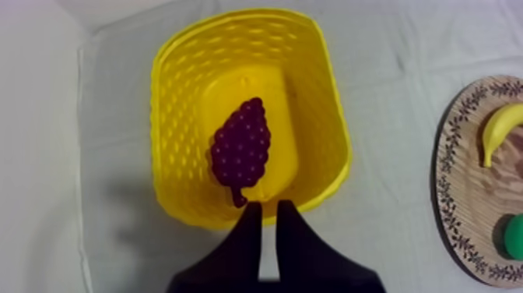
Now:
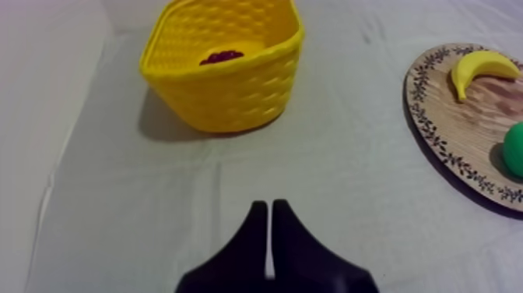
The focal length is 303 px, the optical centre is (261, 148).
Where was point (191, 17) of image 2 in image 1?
[189, 55]
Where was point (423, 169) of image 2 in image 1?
[435, 249]
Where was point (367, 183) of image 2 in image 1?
[386, 265]
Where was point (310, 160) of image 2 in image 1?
[339, 244]
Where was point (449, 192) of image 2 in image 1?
[450, 270]
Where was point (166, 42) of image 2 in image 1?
[168, 113]
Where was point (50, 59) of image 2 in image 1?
[29, 130]
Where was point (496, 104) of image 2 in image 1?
[516, 164]
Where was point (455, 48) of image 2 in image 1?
[492, 85]
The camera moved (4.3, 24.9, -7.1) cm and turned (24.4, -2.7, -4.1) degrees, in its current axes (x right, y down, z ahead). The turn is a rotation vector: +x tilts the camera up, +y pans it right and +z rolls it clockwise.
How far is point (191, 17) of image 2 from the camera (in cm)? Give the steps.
Same point in image 1: (189, 55)
Lens distortion: too large to triangulate
Estimated depth ≈ 44.7 cm
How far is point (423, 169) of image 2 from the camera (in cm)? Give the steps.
Same point in image 1: (435, 249)
Lens distortion: too large to triangulate
Estimated depth ≈ 30.6 cm
